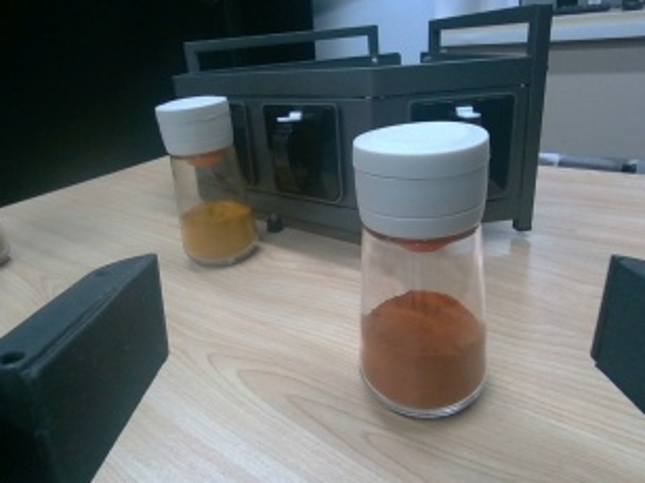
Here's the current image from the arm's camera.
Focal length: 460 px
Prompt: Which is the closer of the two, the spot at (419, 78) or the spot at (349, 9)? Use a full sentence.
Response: Between the spot at (349, 9) and the spot at (419, 78), the nearer to the camera turns out to be the spot at (419, 78).

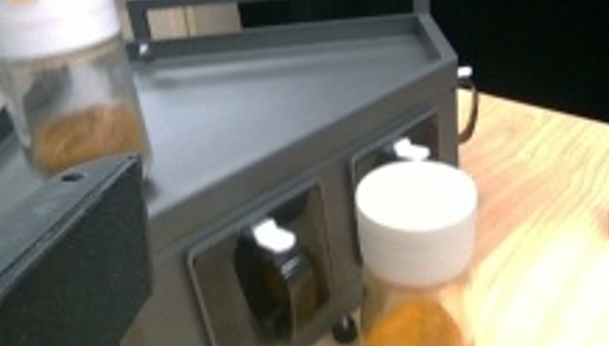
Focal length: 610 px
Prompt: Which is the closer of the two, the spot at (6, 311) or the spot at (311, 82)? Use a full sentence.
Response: Between the spot at (311, 82) and the spot at (6, 311), the nearer to the camera turns out to be the spot at (6, 311).

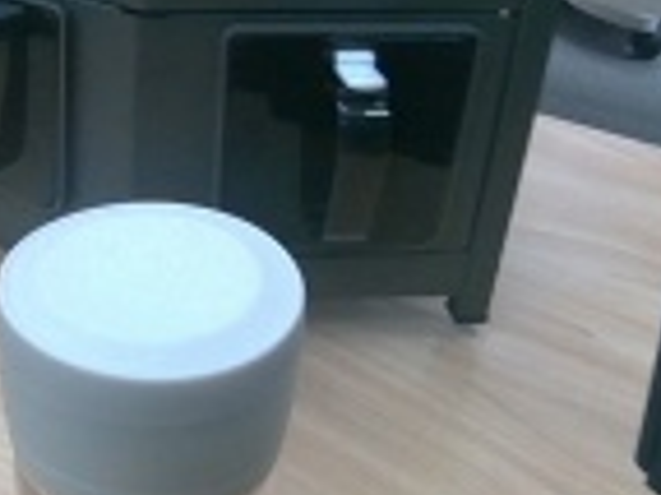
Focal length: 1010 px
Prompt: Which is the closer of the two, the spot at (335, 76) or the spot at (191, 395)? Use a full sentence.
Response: Between the spot at (191, 395) and the spot at (335, 76), the nearer to the camera turns out to be the spot at (191, 395).

